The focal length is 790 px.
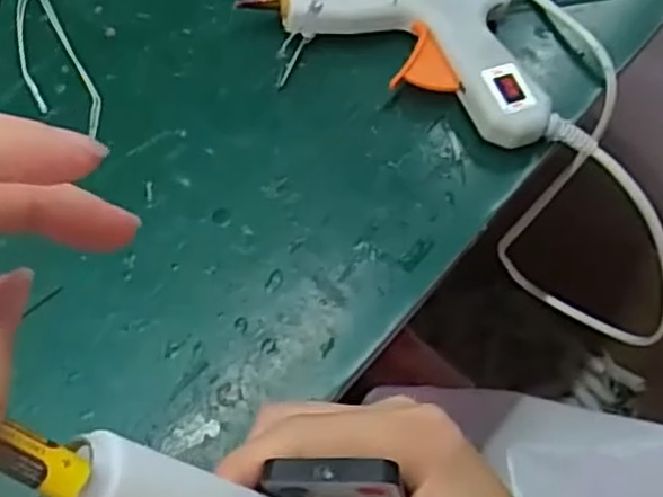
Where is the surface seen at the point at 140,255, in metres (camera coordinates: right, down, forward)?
(-0.085, 0.003, 0.344)

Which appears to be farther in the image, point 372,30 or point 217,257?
point 372,30

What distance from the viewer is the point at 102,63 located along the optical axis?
383mm

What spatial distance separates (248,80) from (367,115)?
0.061 meters

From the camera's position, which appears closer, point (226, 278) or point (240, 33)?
point (226, 278)

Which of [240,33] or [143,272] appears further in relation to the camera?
[240,33]

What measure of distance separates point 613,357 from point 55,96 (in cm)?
90.2

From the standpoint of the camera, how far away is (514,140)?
1.200 ft

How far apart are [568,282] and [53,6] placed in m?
0.364

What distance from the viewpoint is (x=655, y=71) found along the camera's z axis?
0.774m

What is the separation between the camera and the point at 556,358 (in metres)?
1.078

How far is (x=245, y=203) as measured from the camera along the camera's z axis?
0.358 m

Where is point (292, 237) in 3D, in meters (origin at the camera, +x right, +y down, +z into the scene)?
(-0.018, -0.005, 0.352)

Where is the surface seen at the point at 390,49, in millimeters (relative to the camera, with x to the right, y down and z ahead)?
(29, -100, 394)

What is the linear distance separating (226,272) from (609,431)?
1.501 feet

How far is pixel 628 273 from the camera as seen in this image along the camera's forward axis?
500 mm

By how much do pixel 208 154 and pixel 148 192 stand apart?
34mm

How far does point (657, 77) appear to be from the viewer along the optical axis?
0.778 m

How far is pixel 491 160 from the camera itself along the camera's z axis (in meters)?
0.374

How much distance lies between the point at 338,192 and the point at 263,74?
75mm

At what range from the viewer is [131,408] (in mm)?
315
